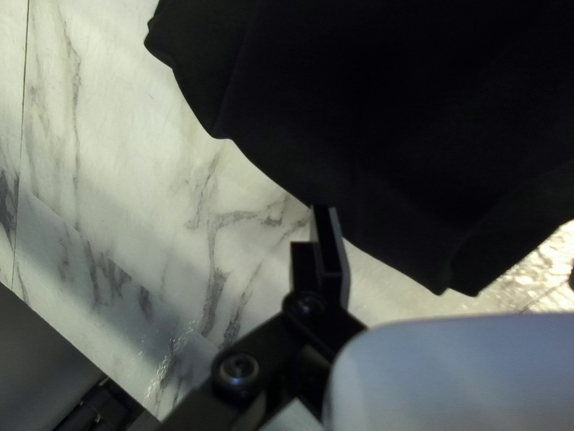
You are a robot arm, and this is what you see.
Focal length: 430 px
Find the distance between pixel <84, 58> and the t-shirt seen at <369, 119>. Measure in cm. Just the number.
=> 17.3
Work out how far the marble-patterned tabletop seen at <129, 160> is from the camera's viewpoint. Measure in cm. Just the number.
=> 26.7
Distance from camera: which is greater, pixel <268, 207> or the t-shirt seen at <369, 119>?
=> pixel <268, 207>
Depth to pixel <203, 158>, please. Measure in cm. Just the number.
=> 23.9
Find the distance between pixel <170, 360> and the camera. Measure in cm. Just the number.
=> 35.0
From the camera's point of view, is pixel <230, 72> more than 8 centimeters away?
=> yes
Please give distance of pixel <170, 360> from the marble-patterned tabletop seen at <129, 160>. Measure in cm. Just the number.
=> 17.5
